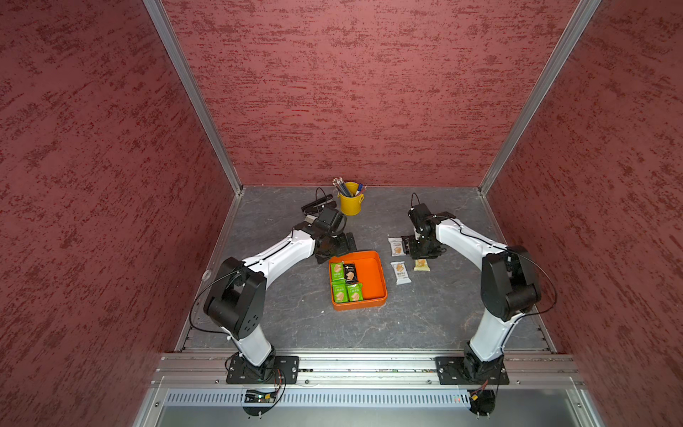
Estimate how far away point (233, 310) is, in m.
0.470
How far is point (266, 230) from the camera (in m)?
1.070
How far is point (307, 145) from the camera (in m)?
1.089
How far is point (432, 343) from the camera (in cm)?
80.9
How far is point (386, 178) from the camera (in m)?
1.233
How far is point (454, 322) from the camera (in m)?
0.851
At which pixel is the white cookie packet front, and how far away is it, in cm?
(399, 270), 94.8 cm
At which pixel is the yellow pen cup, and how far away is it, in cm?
(350, 204), 109.3 cm
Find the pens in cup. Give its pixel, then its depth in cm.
(339, 184), 101.9 cm
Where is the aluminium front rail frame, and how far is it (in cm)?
(543, 390), 77.4 cm
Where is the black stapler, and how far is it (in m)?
(324, 203), 1.140 m
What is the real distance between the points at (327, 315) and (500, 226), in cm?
86.1
